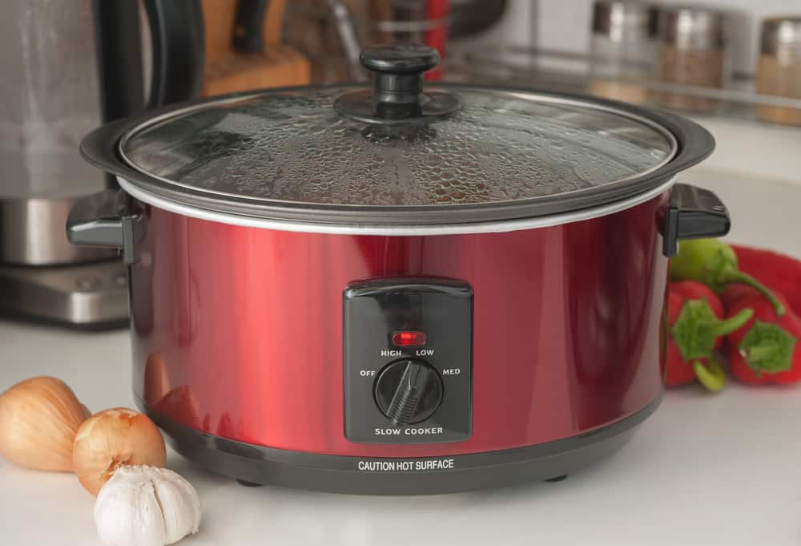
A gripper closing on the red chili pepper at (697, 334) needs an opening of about seven centimetres.
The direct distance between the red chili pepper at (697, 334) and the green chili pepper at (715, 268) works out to eight centimetres.
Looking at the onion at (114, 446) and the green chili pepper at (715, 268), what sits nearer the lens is the onion.
